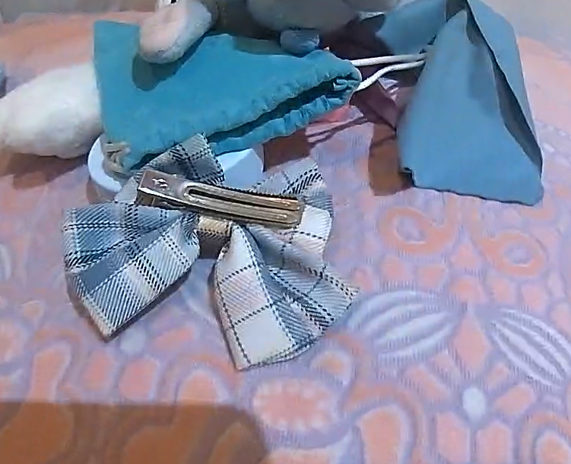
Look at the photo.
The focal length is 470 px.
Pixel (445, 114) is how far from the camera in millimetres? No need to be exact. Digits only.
171
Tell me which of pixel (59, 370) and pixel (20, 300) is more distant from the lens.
pixel (20, 300)
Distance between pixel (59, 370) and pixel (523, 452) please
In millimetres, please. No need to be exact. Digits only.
134
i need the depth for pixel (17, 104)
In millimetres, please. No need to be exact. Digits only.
174
